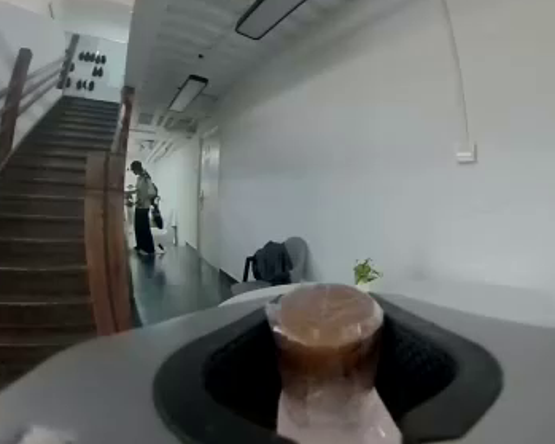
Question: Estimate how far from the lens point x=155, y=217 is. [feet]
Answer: 15.0 feet

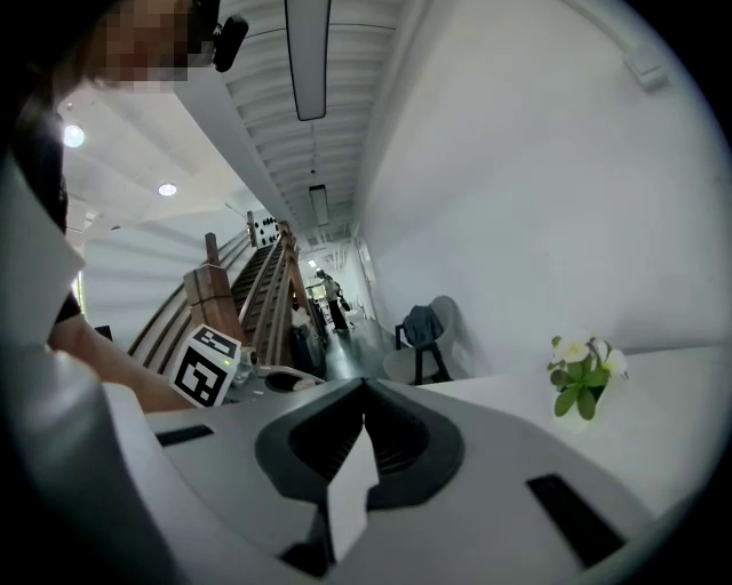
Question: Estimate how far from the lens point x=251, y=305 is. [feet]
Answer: 3.3 feet

